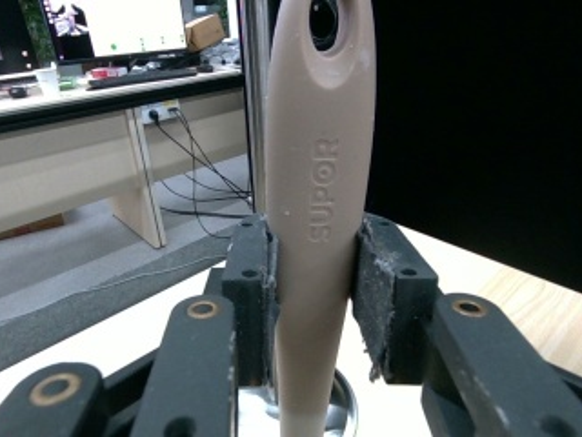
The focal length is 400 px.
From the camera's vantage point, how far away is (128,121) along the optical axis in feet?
5.292

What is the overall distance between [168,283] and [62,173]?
0.607 meters

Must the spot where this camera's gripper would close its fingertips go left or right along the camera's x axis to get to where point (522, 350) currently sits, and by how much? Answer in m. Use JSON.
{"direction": "right", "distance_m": 0.030}

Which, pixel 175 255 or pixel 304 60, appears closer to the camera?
pixel 304 60

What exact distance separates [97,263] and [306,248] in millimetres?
1993

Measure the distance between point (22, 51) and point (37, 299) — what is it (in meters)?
1.037

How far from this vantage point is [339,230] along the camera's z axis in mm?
95

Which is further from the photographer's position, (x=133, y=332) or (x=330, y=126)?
(x=133, y=332)

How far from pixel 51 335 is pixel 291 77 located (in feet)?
5.447

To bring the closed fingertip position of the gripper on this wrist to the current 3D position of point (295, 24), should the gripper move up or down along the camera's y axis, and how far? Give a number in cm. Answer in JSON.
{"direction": "up", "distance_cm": 4.6}

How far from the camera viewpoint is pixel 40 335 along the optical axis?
1.414 metres

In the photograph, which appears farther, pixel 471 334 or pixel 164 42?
pixel 164 42

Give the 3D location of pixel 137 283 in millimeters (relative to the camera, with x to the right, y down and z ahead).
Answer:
(-670, 281, 1697)

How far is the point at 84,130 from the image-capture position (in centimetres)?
151.3

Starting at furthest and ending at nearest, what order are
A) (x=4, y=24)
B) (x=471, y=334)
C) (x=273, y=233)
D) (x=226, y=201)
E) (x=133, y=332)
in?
1. (x=226, y=201)
2. (x=4, y=24)
3. (x=133, y=332)
4. (x=273, y=233)
5. (x=471, y=334)

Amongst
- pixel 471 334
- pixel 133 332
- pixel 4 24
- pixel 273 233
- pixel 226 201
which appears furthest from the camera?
pixel 226 201

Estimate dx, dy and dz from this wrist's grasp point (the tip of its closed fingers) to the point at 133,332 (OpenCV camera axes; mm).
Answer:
(-207, 137, 382)

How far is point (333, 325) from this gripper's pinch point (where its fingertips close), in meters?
0.025

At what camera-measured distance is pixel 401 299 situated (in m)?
0.078

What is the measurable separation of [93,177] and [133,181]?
0.558 ft

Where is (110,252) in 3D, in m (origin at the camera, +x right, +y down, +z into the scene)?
(-0.896, 0.166, 1.923)

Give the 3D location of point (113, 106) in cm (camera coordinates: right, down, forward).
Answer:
(-48.3, -30.4, 105.6)

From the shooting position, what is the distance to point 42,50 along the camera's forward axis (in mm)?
1652

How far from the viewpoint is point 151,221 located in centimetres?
187.3

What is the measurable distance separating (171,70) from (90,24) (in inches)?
15.04

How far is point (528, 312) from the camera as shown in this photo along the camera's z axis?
54.3 centimetres

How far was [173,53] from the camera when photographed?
1986mm
